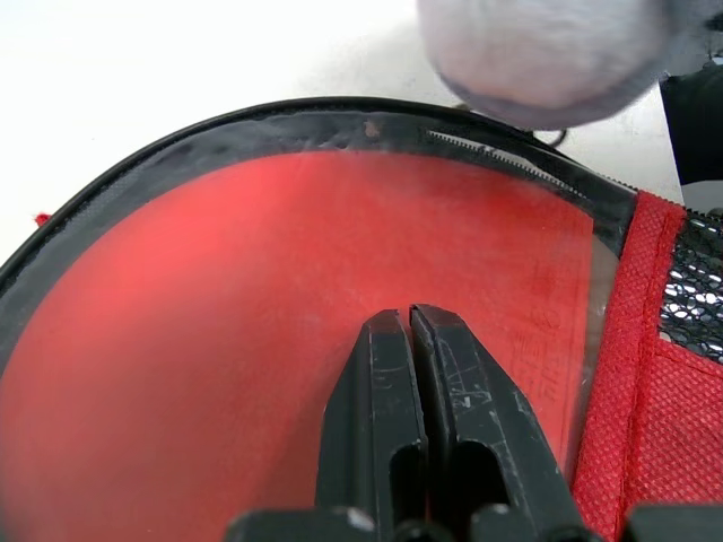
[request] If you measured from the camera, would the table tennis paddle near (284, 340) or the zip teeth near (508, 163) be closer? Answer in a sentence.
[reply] That's the table tennis paddle.
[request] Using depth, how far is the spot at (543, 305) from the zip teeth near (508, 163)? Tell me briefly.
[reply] Roughly 5.0 cm.
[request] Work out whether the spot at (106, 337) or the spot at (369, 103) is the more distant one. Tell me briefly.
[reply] The spot at (369, 103), I'd say.
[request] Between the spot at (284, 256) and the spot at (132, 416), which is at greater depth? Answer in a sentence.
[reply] It would be the spot at (284, 256).
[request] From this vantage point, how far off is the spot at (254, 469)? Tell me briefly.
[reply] Close to 9.4 cm.
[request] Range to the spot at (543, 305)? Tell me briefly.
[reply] 11.2 cm, roughly.
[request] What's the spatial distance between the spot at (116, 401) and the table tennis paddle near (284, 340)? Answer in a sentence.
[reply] They're about 4.0 cm apart.
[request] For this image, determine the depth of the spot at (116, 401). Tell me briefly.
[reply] About 10.0 cm from the camera.
